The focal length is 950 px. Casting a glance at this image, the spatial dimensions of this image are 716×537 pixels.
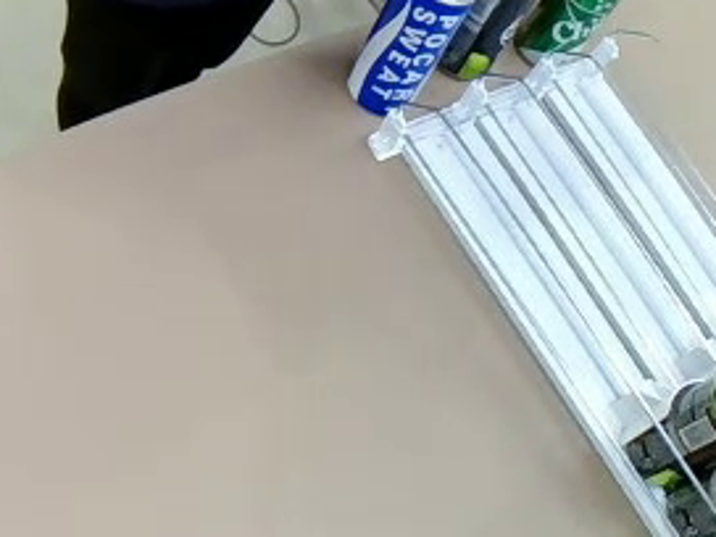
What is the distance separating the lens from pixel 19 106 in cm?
162.5

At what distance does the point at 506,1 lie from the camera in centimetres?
65.2

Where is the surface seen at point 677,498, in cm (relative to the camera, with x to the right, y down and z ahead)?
(21.2, 15.2, 59.8)

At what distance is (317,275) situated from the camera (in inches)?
24.72

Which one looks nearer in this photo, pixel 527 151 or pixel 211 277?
pixel 211 277

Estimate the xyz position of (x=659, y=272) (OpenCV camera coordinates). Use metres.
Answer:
(0.231, 0.000, 0.710)

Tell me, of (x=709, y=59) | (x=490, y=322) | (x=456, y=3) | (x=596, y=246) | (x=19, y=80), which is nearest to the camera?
(x=456, y=3)

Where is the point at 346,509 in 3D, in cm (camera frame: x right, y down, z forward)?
(-0.9, 14.4, 56.3)

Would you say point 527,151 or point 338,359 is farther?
point 527,151

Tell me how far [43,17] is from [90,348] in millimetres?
1349

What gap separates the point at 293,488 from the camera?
560 millimetres

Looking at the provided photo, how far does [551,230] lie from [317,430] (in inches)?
9.43

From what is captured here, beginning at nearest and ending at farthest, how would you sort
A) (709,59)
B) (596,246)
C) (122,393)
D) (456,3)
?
(122,393), (456,3), (596,246), (709,59)

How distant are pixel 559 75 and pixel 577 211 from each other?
125 mm

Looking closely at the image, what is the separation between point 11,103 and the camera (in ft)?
5.322

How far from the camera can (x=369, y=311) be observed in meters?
0.627

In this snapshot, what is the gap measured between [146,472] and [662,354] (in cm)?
38.0

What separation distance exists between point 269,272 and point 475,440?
0.564ft

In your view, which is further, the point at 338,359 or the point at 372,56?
the point at 372,56

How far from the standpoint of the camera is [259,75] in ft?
2.243

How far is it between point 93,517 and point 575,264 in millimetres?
382

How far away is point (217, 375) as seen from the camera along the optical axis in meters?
0.578

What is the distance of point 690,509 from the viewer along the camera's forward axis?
58.7 centimetres
